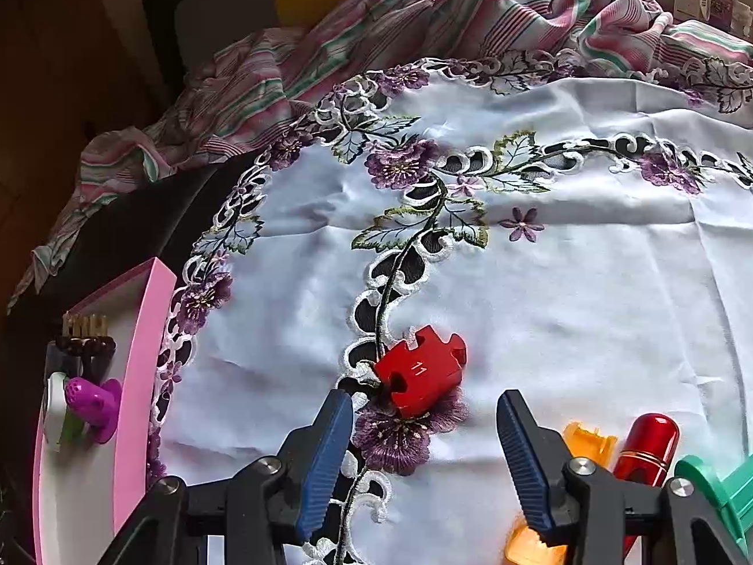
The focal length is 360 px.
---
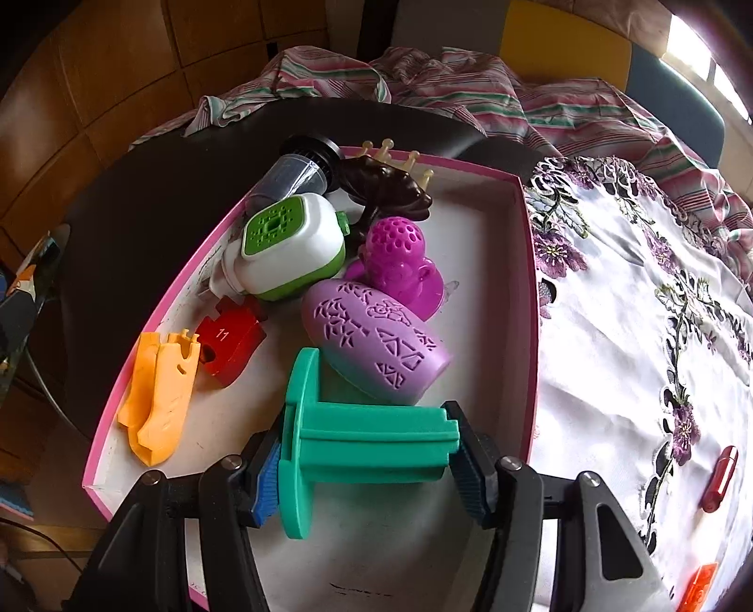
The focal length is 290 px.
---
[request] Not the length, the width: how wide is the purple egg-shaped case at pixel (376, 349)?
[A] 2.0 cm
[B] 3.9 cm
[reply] B
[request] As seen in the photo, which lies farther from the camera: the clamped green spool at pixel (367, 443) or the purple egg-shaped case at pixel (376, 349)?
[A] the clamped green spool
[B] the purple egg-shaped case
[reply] B
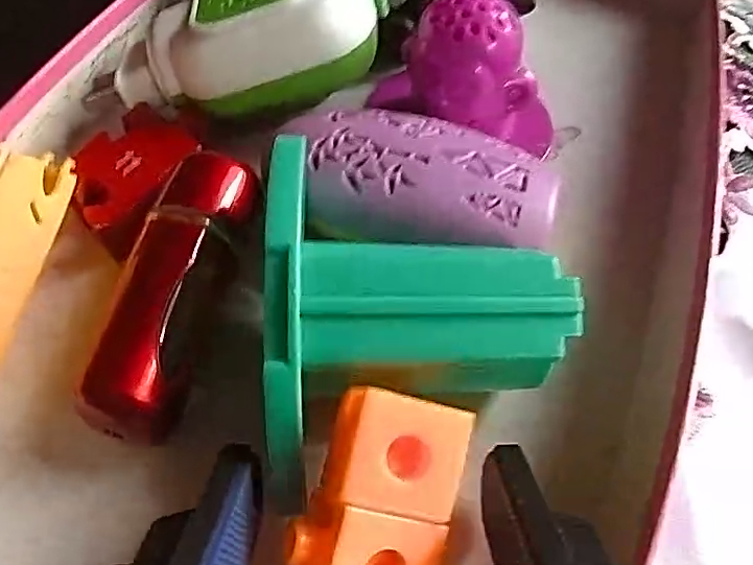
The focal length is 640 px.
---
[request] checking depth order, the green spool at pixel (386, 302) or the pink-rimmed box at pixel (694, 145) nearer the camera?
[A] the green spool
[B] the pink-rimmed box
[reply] A
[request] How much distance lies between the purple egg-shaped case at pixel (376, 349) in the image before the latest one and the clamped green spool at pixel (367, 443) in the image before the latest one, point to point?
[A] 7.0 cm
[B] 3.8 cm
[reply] B
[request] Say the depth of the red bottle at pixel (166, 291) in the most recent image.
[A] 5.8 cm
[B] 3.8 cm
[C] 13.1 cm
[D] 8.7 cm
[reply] C
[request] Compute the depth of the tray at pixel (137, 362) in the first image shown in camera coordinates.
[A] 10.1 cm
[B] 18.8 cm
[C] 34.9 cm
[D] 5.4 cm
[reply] B
